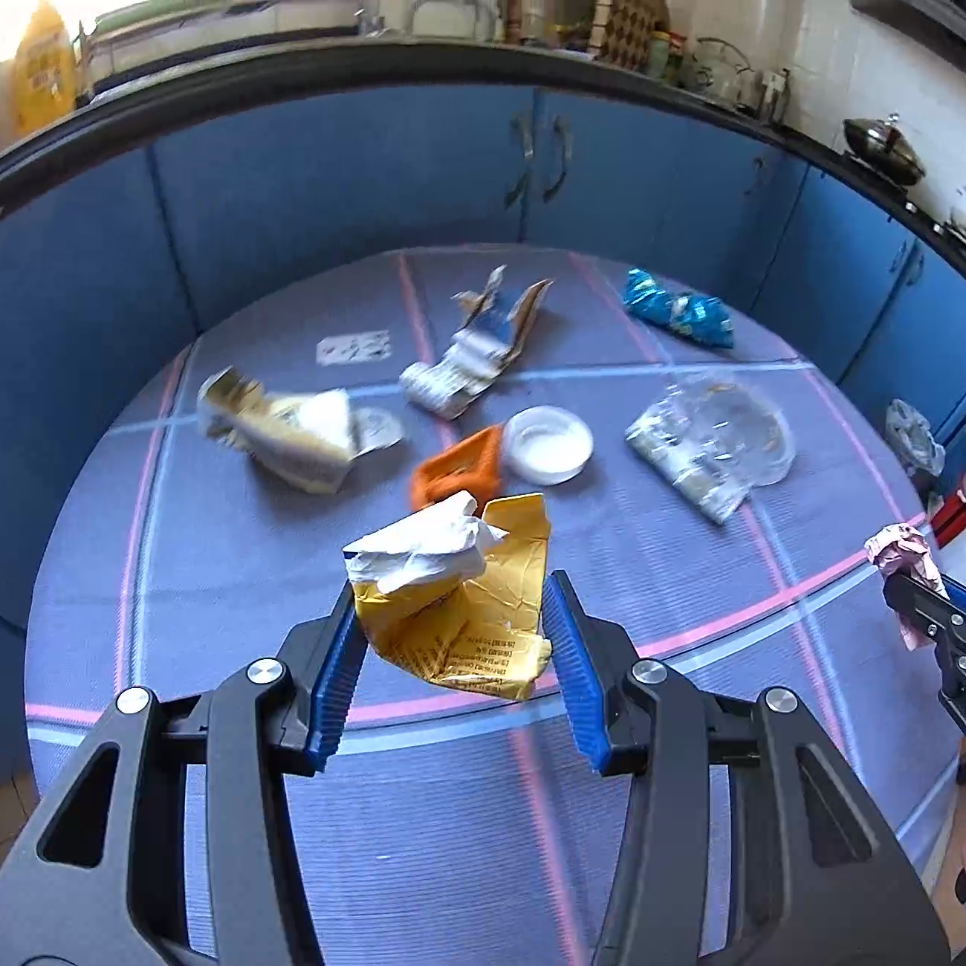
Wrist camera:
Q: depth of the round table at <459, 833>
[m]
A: Looking through the camera, the round table at <459, 833> is about 0.125m away.
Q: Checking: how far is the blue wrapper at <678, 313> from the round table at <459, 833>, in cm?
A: Measured point to point, the blue wrapper at <678, 313> and the round table at <459, 833> are 33.1cm apart.
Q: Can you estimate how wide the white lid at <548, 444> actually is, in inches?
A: The width of the white lid at <548, 444> is 1.8in.
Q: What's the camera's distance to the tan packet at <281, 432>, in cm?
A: Looking through the camera, the tan packet at <281, 432> is about 18.8cm away.
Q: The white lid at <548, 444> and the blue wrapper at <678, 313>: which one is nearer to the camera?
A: Between the white lid at <548, 444> and the blue wrapper at <678, 313>, the lens is nearest to the white lid.
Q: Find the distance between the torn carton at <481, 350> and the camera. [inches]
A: The camera is separated from the torn carton at <481, 350> by 9.7in.
